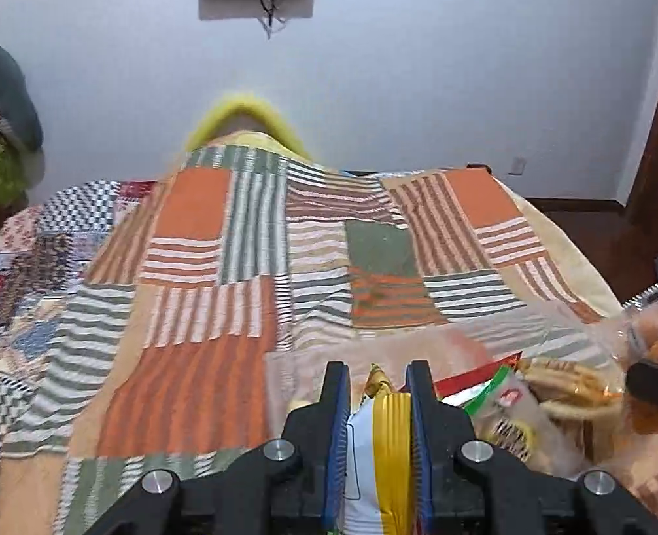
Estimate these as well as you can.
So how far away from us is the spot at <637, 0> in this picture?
4.1 ft.
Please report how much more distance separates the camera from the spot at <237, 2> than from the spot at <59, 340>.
2.5 ft.
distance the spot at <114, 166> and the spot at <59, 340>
4.1 ft.
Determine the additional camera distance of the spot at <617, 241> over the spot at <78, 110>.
1.6 ft.
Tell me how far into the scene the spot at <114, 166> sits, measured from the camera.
4.7 ft.
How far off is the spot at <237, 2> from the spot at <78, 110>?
2.4 ft.
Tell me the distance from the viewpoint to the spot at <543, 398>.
0.8 ft.
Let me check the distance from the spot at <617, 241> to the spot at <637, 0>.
4.4 ft.
